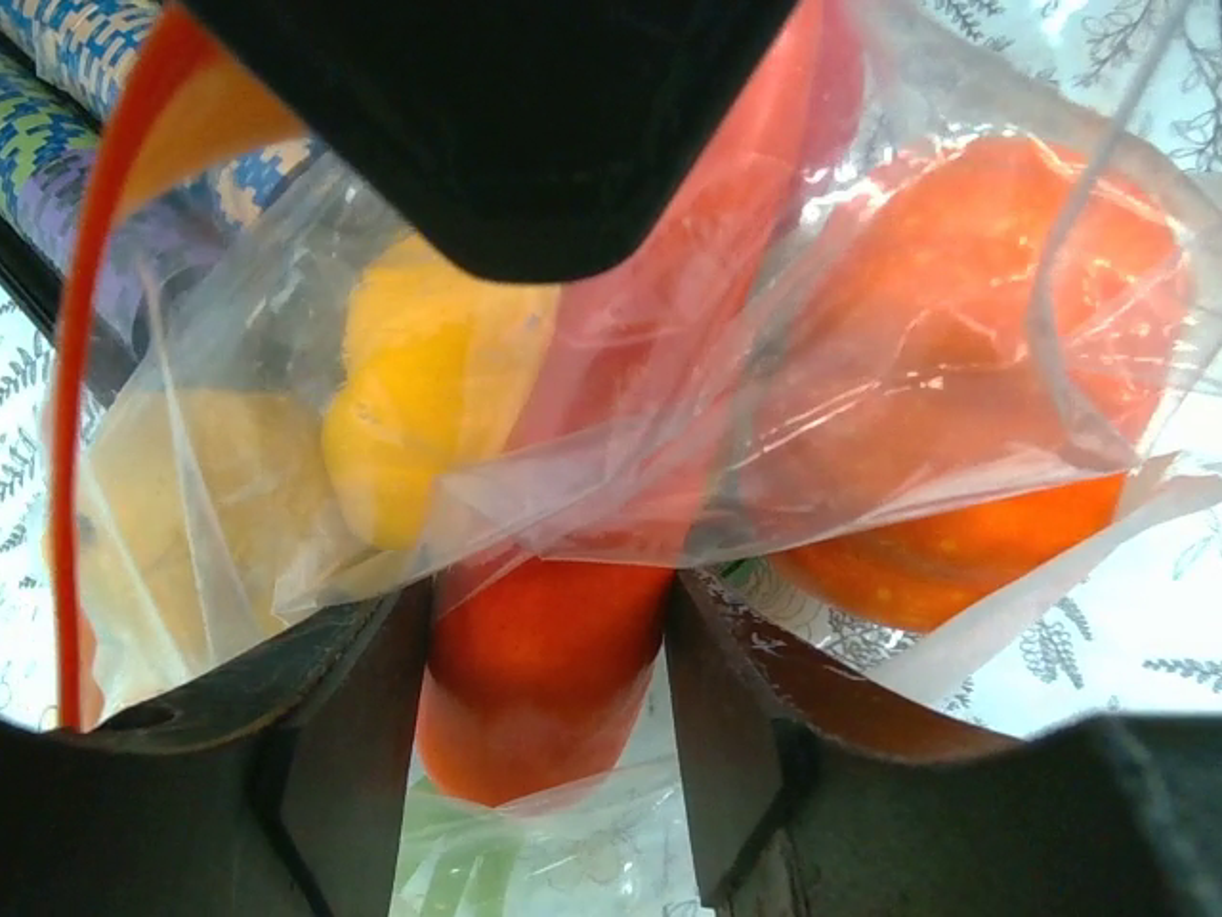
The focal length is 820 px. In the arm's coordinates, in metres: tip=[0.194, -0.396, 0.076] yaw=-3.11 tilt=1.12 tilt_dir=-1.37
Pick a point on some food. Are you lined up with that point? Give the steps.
Food: at (927, 409)
Going straight down, the gripper lands at: (545, 570)
Error right in the image ≈ 0.066 m
Error up in the image ≈ 0.023 m
Image right, in the arm's axes = (cos(yaw), sin(yaw)) = (cos(-3.11), sin(-3.11)) = (-1.000, -0.032)
Image up, in the arm's axes = (-sin(yaw), cos(yaw)) = (0.032, -1.000)
Move = error right · image right + error up · image up = 0.066 · (-1.000, -0.032) + 0.023 · (0.032, -1.000) = (-0.065, -0.025) m
Goal = tip + move = (0.194, -0.396) + (-0.065, -0.025) = (0.129, -0.421) m
Length of the move = √((-0.065)² + (-0.025)²) = 0.070 m
Lined up (within 0.02 m)? 0.070 ≥ 0.02, so no
